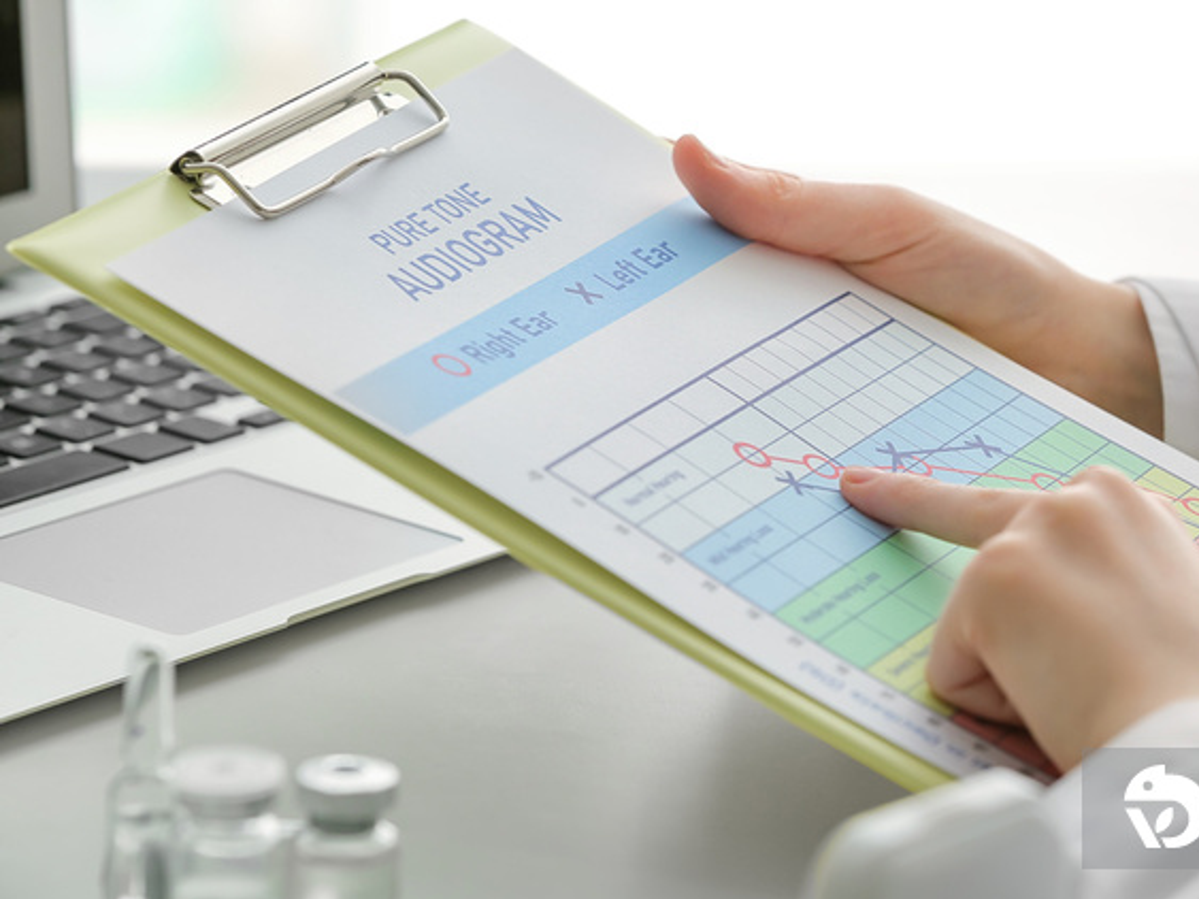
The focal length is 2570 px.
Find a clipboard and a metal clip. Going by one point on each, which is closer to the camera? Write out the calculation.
Clipboard: at (329, 418), depth ≈ 78.5 cm
Metal clip: at (294, 141), depth ≈ 87.8 cm
Depths: 78.5 < 87.8
Closer to the camera: clipboard
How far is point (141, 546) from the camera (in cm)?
90.6
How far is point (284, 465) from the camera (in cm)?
98.4
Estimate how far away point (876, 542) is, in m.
0.818
